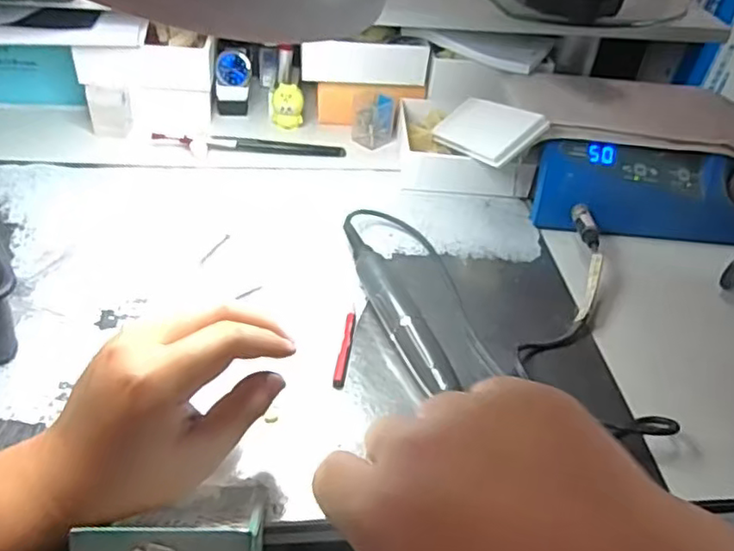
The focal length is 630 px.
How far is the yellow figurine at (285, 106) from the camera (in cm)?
67.6
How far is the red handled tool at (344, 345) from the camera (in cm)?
45.0
